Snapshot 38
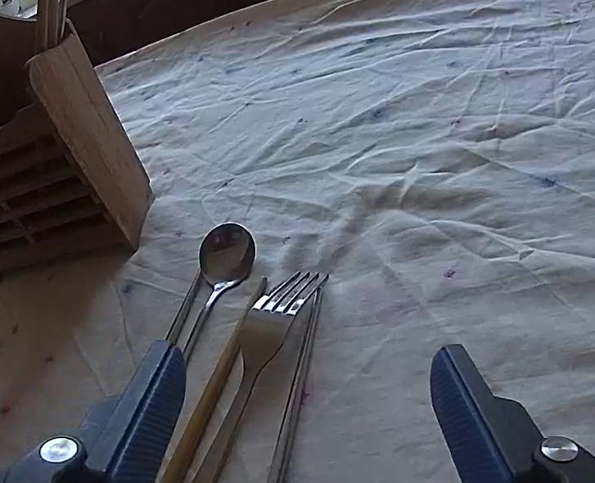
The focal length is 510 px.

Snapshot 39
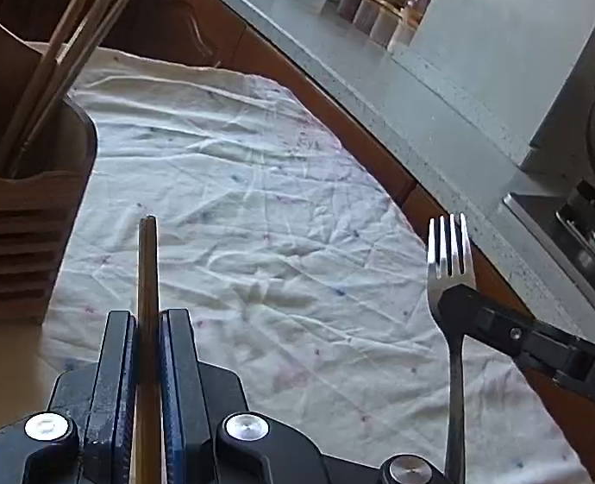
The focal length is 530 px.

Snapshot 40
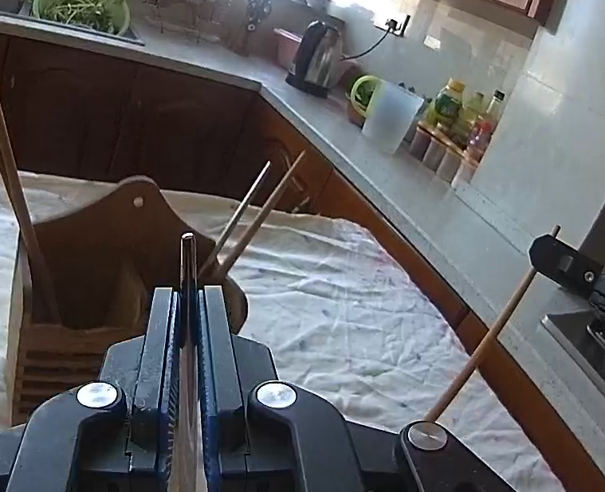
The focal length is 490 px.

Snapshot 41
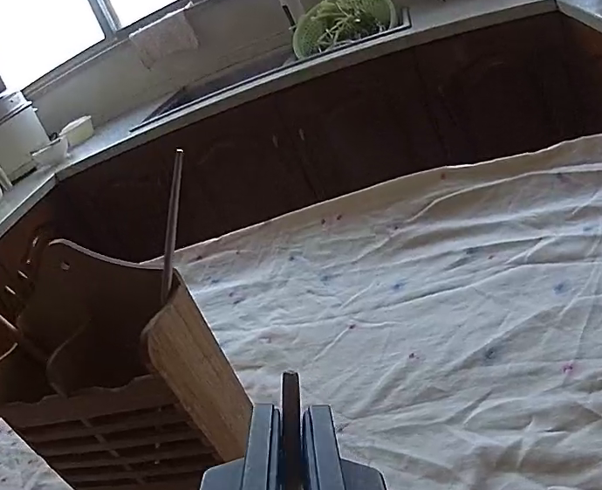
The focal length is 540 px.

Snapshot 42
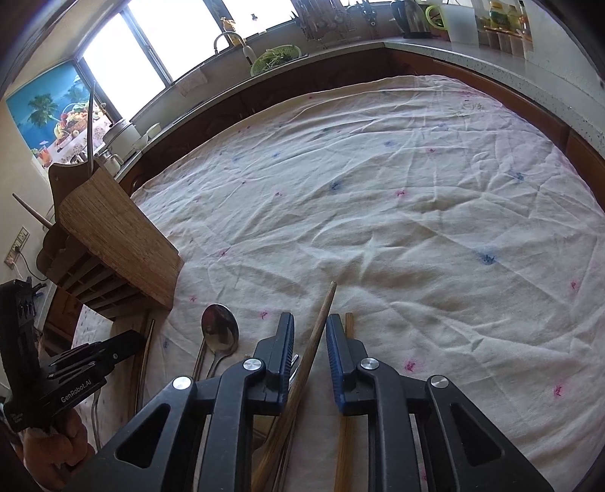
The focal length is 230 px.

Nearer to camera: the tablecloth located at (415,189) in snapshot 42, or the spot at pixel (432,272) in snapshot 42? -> The spot at pixel (432,272) in snapshot 42
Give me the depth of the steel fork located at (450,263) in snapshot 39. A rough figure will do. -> 0.24 m
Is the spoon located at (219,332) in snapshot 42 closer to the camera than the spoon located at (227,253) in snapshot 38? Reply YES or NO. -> YES
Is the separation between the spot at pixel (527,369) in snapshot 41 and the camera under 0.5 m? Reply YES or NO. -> YES
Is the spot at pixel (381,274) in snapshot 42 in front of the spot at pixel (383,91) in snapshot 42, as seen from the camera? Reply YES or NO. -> YES
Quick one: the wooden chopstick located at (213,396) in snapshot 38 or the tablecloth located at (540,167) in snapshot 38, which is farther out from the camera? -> The tablecloth
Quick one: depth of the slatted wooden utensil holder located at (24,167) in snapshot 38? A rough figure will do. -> 0.27 m
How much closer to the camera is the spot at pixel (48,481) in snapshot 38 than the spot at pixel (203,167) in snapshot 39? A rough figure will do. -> 0.44 m
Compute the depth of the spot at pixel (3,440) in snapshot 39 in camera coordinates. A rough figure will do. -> 0.07 m
